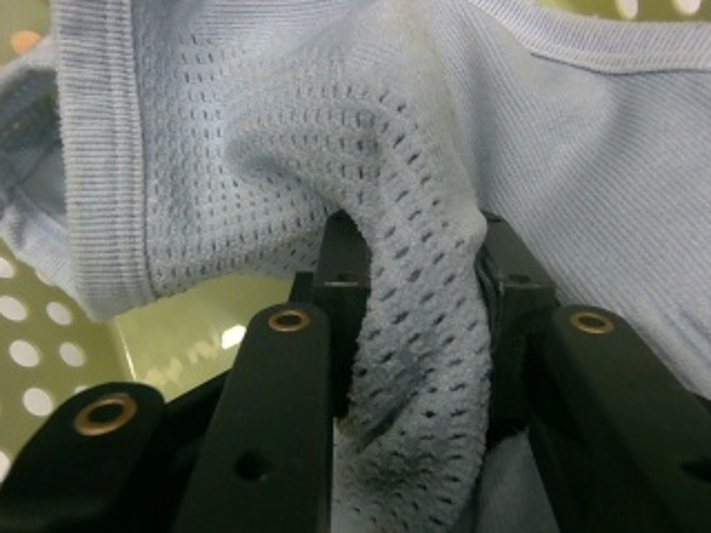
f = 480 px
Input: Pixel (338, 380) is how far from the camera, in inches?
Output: About 3.3 inches.
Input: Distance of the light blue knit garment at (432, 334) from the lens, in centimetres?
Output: About 8.1 centimetres.
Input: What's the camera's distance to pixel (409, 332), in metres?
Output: About 0.080 metres.
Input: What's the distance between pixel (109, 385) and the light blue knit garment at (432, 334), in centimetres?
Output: About 4.9 centimetres.
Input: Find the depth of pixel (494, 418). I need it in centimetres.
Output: About 8.3 centimetres.
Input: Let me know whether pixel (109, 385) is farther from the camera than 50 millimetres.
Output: Yes.
